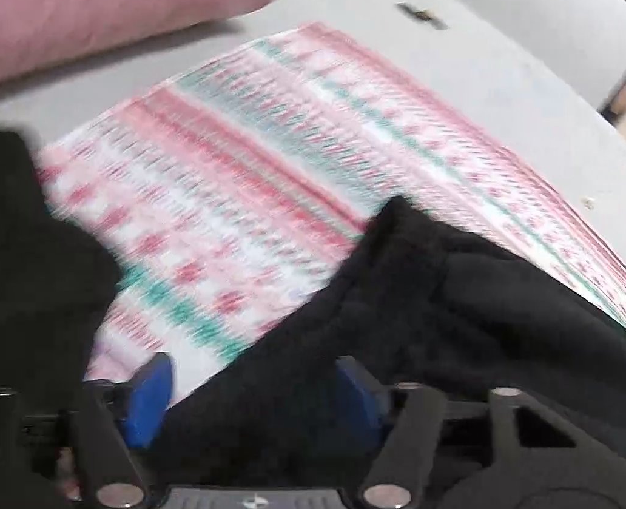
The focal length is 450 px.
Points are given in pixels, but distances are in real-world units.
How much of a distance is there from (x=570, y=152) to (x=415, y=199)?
510 millimetres

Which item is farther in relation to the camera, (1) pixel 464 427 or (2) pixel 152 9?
(2) pixel 152 9

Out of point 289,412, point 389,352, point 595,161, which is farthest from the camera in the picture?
point 595,161

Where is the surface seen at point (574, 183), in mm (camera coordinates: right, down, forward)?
(405, -108, 606)

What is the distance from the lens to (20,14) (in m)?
0.216

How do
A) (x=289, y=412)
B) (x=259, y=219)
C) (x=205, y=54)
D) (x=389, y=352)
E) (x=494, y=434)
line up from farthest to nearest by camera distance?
1. (x=205, y=54)
2. (x=259, y=219)
3. (x=389, y=352)
4. (x=289, y=412)
5. (x=494, y=434)

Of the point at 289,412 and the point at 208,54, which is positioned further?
the point at 208,54

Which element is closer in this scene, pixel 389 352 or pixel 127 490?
pixel 127 490

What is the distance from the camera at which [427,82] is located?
56.8 centimetres

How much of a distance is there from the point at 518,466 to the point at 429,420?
2.3 cm

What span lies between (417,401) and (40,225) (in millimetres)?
166

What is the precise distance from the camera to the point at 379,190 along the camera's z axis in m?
0.365

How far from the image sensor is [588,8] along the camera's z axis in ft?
4.818

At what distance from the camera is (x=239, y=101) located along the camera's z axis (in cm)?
36.1

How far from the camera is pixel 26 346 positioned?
0.498 feet

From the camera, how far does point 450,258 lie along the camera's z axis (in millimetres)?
296

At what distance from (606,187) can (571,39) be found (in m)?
1.342

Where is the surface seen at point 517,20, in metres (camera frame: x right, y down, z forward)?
(0.934, -1.017, 1.659)

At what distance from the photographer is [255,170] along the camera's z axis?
0.317m

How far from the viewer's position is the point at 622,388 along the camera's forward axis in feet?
1.042

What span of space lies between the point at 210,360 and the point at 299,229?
11.5cm

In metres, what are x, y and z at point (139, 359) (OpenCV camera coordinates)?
(-0.084, 0.051, 0.205)

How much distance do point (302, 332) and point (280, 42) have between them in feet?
1.179
